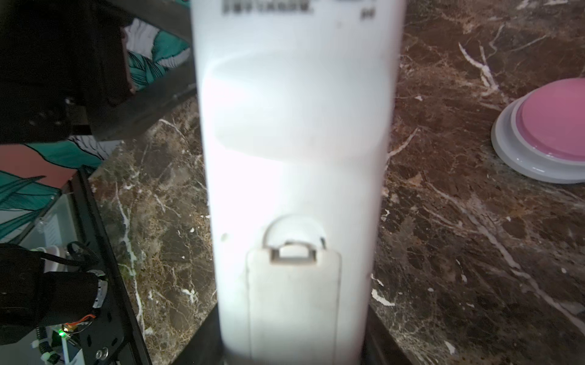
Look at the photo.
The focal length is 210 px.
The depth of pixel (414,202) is 21.4 cm.
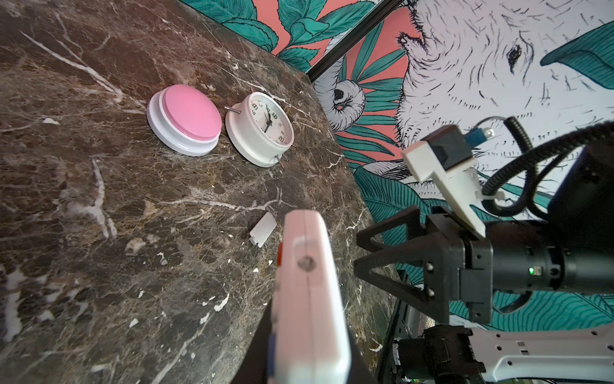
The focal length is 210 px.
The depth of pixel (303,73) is 72.9 cm.
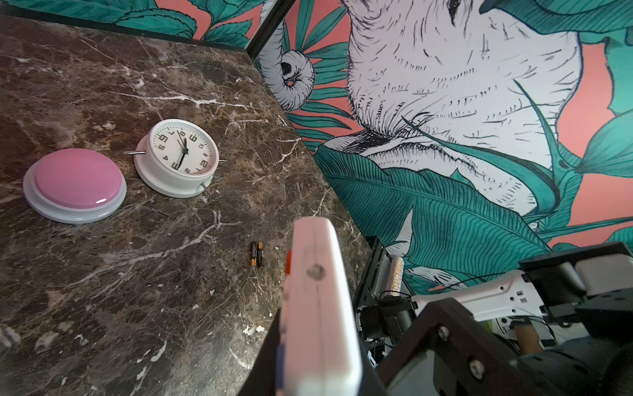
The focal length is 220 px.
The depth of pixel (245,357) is 33.2 cm.
